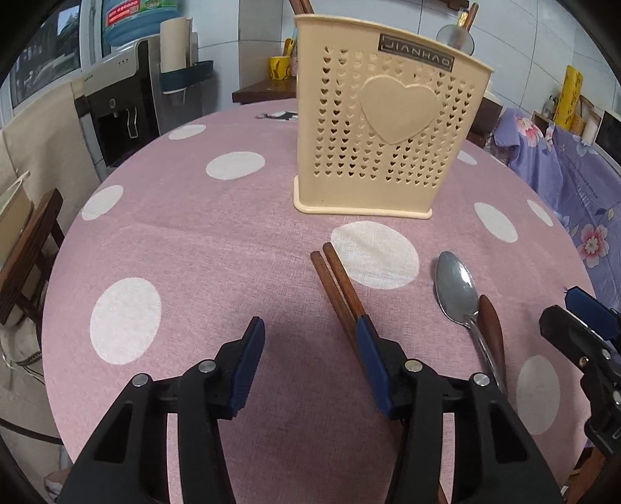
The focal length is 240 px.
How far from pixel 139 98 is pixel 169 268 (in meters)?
0.625

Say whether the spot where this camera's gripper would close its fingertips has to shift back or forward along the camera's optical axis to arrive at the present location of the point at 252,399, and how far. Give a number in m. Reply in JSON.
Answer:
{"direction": "back", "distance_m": 0.024}

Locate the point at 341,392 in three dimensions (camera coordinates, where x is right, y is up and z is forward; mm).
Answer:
(16, -70, 111)

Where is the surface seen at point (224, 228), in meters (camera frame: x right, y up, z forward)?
(-0.070, 0.025, 0.183)

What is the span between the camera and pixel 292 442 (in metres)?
0.093

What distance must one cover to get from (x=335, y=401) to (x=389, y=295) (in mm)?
78

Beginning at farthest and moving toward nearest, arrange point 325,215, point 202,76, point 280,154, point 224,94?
point 224,94
point 202,76
point 280,154
point 325,215

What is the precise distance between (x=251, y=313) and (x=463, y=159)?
425 mm

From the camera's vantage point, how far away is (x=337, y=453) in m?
0.089

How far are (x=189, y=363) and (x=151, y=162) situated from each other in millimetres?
295

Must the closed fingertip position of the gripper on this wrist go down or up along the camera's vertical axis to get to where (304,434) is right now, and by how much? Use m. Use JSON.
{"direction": "down", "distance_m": 0.053}

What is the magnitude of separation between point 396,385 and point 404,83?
163 millimetres

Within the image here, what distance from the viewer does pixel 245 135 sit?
12.27 inches

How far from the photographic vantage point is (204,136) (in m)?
0.315

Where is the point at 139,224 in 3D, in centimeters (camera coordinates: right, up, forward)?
(-16.6, 3.4, 18.4)

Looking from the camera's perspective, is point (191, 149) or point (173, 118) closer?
point (191, 149)

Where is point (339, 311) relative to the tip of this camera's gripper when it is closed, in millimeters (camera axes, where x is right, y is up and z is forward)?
(17, 4, 8)

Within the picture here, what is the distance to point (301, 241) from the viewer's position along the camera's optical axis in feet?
0.584

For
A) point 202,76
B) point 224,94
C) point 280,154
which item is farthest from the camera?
point 224,94

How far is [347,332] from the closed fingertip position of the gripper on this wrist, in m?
0.023

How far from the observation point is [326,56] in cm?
10.0

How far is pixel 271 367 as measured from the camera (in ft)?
0.389

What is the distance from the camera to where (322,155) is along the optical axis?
0.159 m

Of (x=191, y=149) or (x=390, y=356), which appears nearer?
(x=390, y=356)

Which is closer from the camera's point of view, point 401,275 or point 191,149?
point 401,275

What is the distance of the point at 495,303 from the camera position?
0.150 metres

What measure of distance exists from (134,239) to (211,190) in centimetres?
9.1
